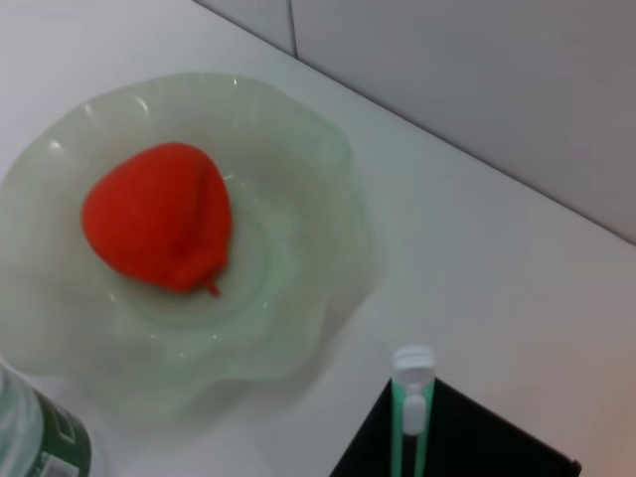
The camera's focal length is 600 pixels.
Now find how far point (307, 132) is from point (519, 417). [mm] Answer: 201 millimeters.
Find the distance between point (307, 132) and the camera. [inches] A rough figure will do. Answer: 15 inches.
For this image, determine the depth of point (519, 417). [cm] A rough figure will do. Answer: 32 centimeters.
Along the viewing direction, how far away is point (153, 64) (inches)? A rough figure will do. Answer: 18 inches.
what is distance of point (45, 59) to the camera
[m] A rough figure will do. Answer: 0.48 meters.
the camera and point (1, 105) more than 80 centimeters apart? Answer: No.
